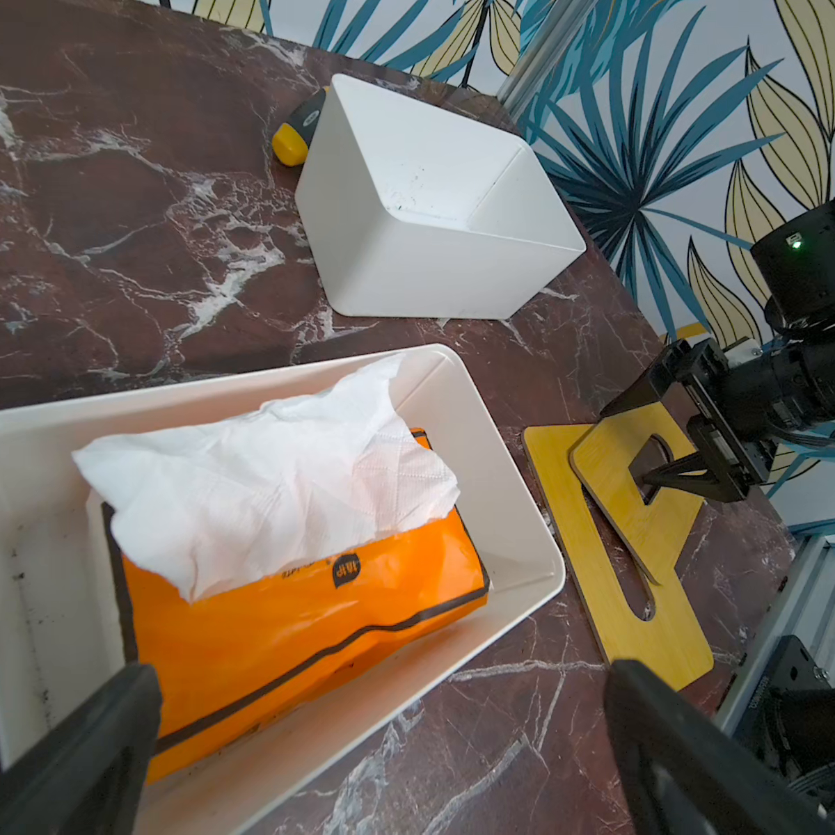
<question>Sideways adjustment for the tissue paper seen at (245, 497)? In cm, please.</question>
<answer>Left: 4.8 cm</answer>
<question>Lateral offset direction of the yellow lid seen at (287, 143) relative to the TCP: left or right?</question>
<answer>Left</answer>
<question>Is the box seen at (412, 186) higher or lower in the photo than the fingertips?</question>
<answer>Higher</answer>
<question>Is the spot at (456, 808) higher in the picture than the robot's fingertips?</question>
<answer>No</answer>
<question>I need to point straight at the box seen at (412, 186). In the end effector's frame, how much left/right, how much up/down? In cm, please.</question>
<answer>Right: 3.0 cm, up: 6.9 cm</answer>
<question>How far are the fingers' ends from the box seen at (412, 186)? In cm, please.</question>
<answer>42.6 cm</answer>
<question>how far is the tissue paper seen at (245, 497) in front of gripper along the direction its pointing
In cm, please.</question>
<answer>7.4 cm</answer>
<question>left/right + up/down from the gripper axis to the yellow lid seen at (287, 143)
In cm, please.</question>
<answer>Left: 7.8 cm, up: 10.1 cm</answer>
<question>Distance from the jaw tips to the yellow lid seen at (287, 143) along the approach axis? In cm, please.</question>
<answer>38.0 cm</answer>
